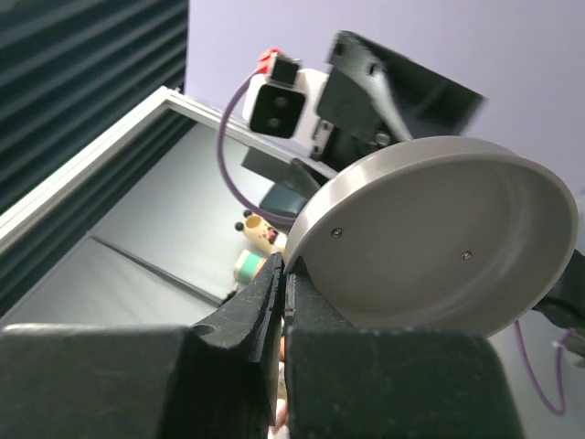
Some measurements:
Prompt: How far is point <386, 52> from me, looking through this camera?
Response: 0.22 meters

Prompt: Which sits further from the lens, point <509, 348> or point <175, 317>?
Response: Point <175, 317>

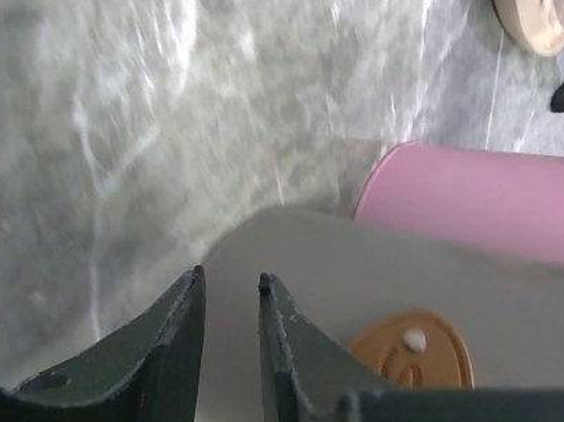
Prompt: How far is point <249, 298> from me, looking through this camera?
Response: 0.18 meters

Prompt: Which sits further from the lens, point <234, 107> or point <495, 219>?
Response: Point <495, 219>

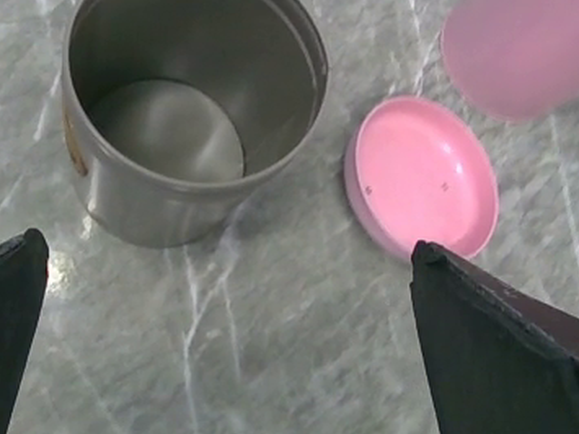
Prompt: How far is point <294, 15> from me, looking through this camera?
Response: 0.27 meters

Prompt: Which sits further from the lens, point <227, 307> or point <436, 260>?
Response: Point <227, 307>

